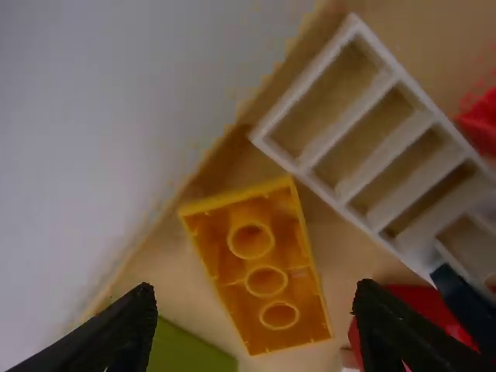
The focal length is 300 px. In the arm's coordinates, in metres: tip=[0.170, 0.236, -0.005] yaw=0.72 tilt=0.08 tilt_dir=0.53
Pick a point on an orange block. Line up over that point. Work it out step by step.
Orange block: pixel (273, 267)
Where the gripper would land: (255, 292)
Gap right in the picture ≈ 0.006 m
Gap up in the picture ≈ 0.010 m
Picture right, in the arm's axes = (cos(yaw), sin(yaw)) = (cos(0.72), sin(0.72)) = (0.752, 0.659)
Picture up, in the arm's axes = (-sin(yaw), cos(yaw)) = (-0.659, 0.752)
Move = gap right * picture right + gap up * picture up = 0.006 * (0.752, 0.659) + 0.010 * (-0.659, 0.752) = (-0.002, 0.011) m
New position = tip + move = (0.170, 0.236) + (-0.002, 0.011) = (0.168, 0.247) m
Distance to move = sqrt((-0.002)^2 + 0.011^2) = 0.011 m
Lined up before moving (within 0.02 m)? 0.011 < 0.02, so yes
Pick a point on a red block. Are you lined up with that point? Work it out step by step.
Red block: pixel (431, 304)
Where the gripper would land: (255, 292)
Gap right in the picture ≈ 0.073 m
Gap up in the picture ≈ -0.026 m
Picture right, in the arm's axes = (cos(yaw), sin(yaw)) = (cos(0.72), sin(0.72)) = (0.752, 0.659)
Picture up, in the arm's axes = (-sin(yaw), cos(yaw)) = (-0.659, 0.752)
Move = gap right * picture right + gap up * picture up = 0.073 * (0.752, 0.659) + (-0.026) * (-0.659, 0.752) = (0.072, 0.029) m
New position = tip + move = (0.170, 0.236) + (0.072, 0.029) = (0.242, 0.265) m
Distance to move = sqrt(0.072^2 + 0.029^2) = 0.078 m
Lined up (within 0.02 m)? 0.078 >= 0.02, so no
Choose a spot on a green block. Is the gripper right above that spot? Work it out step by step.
Green block: pixel (187, 349)
Where the gripper would land: (255, 292)
Gap right in the picture ≈ -0.030 m
Gap up in the picture ≈ -0.051 m
Picture right, in the arm's axes = (cos(yaw), sin(yaw)) = (cos(0.72), sin(0.72)) = (0.752, 0.659)
Picture up, in the arm's axes = (-sin(yaw), cos(yaw)) = (-0.659, 0.752)
Move = gap right * picture right + gap up * picture up = -0.030 * (0.752, 0.659) + (-0.051) * (-0.659, 0.752) = (0.011, -0.058) m
New position = tip + move = (0.170, 0.236) + (0.011, -0.058) = (0.181, 0.178) m
Distance to move = sqrt(0.011^2 + (-0.058)^2) = 0.059 m
Lined up (within 0.02 m)? 0.059 >= 0.02, so no
